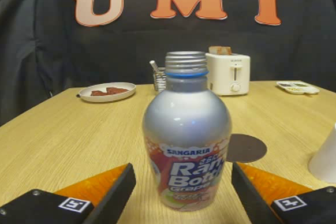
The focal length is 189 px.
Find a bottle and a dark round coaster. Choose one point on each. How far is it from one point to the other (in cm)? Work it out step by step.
Bottle: at (186, 135), depth: about 11.0 cm
Dark round coaster: at (247, 147), depth: about 24.3 cm
Offset across the image: about 10.5 cm
Depth offset = 24.3 - 11.0 = 13.3 cm
Total distance = sqrt(offset across the image^2 + depth offset^2) = sqrt(10.5^2 + 13.3^2) = 16.9 cm
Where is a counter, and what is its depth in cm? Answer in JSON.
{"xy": [63, 141], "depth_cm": 28.4}
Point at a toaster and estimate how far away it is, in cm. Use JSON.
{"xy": [228, 73], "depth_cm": 51.9}
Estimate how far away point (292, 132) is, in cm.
27.0
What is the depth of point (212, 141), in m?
0.114
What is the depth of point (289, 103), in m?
0.404
